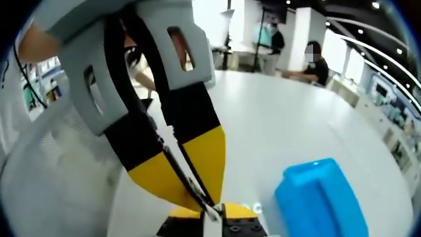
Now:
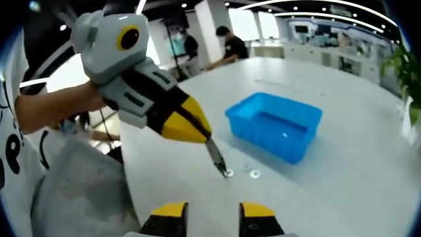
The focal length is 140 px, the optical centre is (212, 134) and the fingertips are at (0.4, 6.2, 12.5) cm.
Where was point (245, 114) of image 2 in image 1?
[301, 180]
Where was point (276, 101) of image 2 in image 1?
[337, 177]
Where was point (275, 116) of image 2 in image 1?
[327, 197]
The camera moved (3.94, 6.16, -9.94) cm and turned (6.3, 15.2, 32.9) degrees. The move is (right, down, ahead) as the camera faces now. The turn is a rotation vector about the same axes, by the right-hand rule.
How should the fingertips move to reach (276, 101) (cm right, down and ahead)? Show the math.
Match in image 1: (337, 177)
Lens distortion: too large to triangulate
Depth by eye ≈ 28.4 cm
Right of the camera ≈ 14.3 cm
Down from the camera ≈ -7.3 cm
Offset = (right, down, depth) - fingertips = (14.3, -7.3, 28.4) - (0.4, 6.2, 12.5) = (13.9, -13.5, 15.9) cm
Between the fingers? no
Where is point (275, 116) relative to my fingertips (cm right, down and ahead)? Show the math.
Match in image 1: (327, 197)
Lens distortion: large, but it mostly cancels out here
With the camera's turn undone = (327, 197) rotated by (-6.3, -15.2, -32.9) degrees = (295, 149)
Shift in y = 149 - 116 = 33 px
Pixels from centre = 149 - 134 = 15 px
Depth = (focal length × move down - pixels from centre × move ahead) / shift = (140 × 6.16 - 15 × (-9.94)) / 33 = (862.4 - (-149.1)) / 33 = 1011.5 / 33 = 30.7 cm
Right of the camera ≈ 14.8 cm
Down from the camera ≈ -4.3 cm
Offset = (right, down, depth) - fingertips = (14.8, -4.3, 30.7) - (0.4, 6.2, 12.5) = (14.4, -10.5, 18.2) cm
Between the fingers? no
